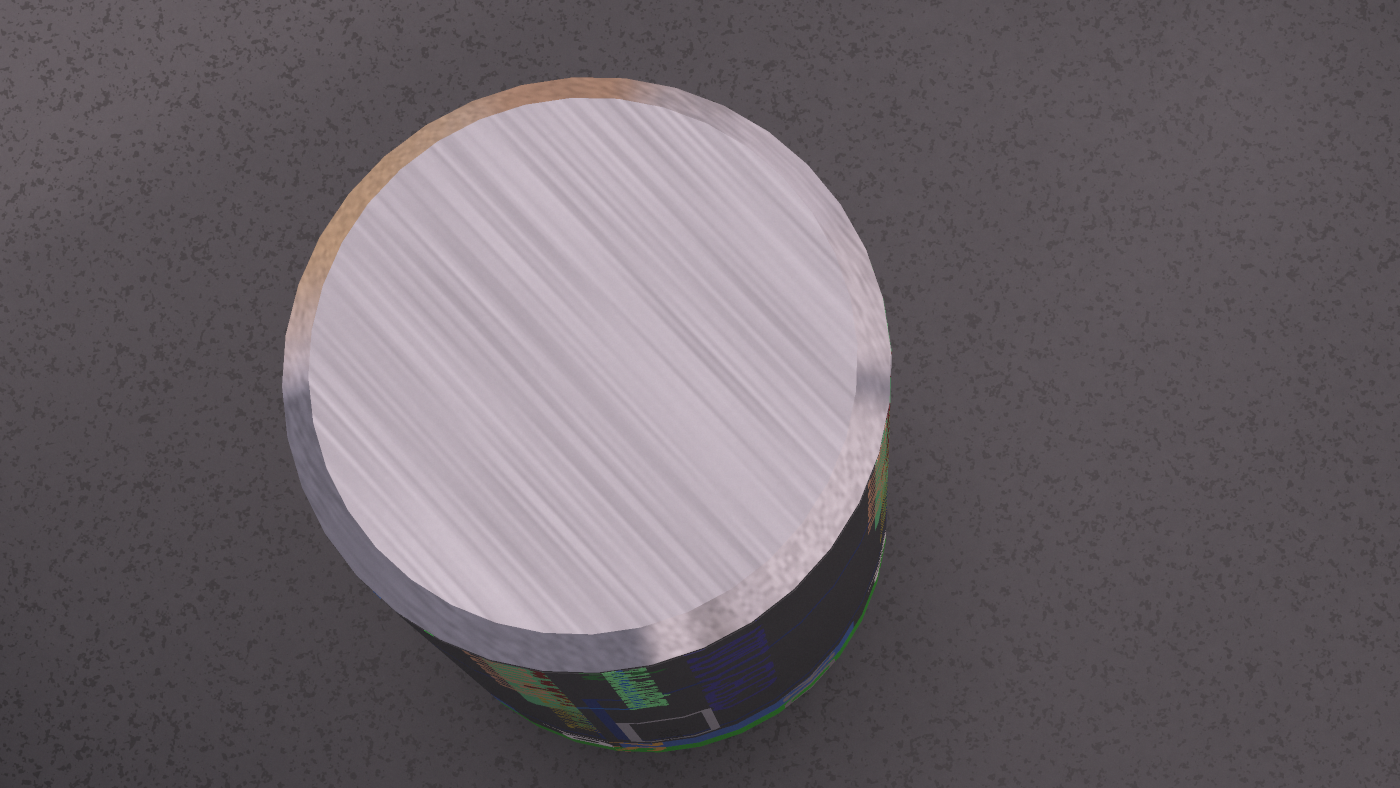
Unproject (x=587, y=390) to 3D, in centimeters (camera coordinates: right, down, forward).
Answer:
(-1.3, 0.0, 33.5)

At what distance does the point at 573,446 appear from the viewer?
334 millimetres

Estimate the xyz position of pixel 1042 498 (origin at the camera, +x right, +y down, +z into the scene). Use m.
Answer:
(0.054, 0.016, 0.441)

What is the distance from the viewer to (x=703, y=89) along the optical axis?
0.458 meters

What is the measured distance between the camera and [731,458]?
0.333 m

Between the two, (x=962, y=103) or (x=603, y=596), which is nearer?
(x=603, y=596)

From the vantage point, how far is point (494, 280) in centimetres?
33.9

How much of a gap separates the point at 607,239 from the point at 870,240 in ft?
0.389

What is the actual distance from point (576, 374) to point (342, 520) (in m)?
0.033

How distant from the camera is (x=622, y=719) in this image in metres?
0.384

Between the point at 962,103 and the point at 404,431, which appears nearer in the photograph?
the point at 404,431

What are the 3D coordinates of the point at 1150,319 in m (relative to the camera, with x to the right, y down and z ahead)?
(0.071, -0.012, 0.446)

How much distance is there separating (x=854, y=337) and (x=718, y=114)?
33mm

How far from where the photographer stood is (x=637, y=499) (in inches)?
13.08

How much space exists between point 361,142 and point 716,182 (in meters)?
0.134

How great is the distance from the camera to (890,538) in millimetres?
441

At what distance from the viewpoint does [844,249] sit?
33.9 cm

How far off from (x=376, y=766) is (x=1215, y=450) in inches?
5.51

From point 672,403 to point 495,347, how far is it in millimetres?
22

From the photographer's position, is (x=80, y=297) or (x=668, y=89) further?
(x=80, y=297)

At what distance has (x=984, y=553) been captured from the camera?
0.439 m
